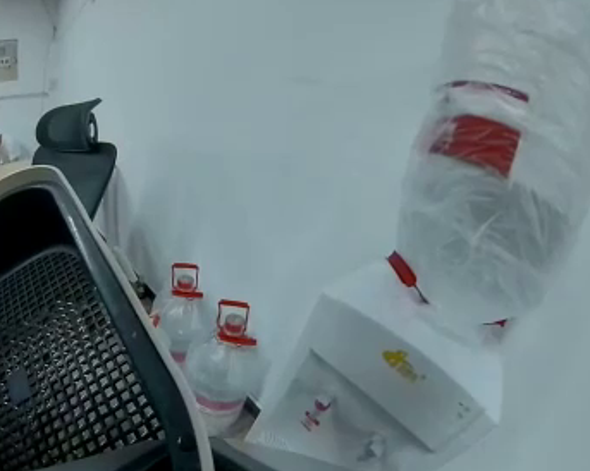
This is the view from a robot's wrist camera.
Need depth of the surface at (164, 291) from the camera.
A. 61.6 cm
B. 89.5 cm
B.
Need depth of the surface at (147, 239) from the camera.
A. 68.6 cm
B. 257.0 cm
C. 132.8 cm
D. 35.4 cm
C.
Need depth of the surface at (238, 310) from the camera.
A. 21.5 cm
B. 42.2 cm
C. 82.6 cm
C.
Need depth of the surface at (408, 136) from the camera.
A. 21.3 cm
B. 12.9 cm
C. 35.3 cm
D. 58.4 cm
D.
